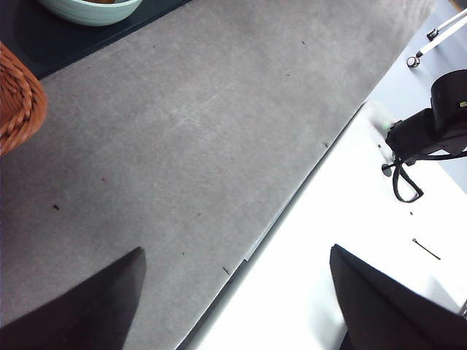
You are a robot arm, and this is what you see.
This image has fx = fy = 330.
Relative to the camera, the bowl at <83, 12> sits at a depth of 289mm.
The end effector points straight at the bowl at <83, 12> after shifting 136mm to the left and 102mm up.
